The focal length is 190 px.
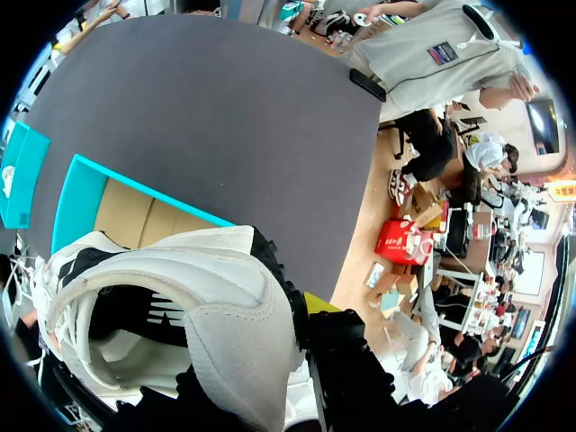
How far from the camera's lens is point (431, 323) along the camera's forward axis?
1.147 m

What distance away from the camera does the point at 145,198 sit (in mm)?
308

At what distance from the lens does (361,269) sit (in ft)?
4.466

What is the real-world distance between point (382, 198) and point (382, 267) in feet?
1.900

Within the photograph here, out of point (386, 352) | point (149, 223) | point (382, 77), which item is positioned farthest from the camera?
point (386, 352)

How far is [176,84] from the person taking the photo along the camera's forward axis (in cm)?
32.7

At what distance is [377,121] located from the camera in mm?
503

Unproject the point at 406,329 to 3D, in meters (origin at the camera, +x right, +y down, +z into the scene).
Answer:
(0.997, 0.909, 1.154)

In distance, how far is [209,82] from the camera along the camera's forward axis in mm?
353

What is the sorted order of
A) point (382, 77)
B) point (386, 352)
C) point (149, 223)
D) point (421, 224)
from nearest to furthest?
point (149, 223), point (382, 77), point (421, 224), point (386, 352)

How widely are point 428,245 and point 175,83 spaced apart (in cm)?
172.8

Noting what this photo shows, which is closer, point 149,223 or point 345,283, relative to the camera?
point 149,223

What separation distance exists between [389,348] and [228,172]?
2274 millimetres

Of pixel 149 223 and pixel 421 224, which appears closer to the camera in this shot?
pixel 149 223

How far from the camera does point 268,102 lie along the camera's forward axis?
39.7cm

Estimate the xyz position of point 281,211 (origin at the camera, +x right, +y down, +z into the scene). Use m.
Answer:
(-0.011, -0.020, 0.401)

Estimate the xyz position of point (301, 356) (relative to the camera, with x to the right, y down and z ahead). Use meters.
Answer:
(0.041, 0.358, 0.405)

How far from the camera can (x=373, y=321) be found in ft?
4.630

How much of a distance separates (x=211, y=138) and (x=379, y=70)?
658 mm

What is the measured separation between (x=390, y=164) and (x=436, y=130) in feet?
1.953

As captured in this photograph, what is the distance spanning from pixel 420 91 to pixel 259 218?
2.359ft

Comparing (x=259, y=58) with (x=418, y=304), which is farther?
(x=418, y=304)

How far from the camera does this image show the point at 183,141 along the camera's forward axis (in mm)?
339
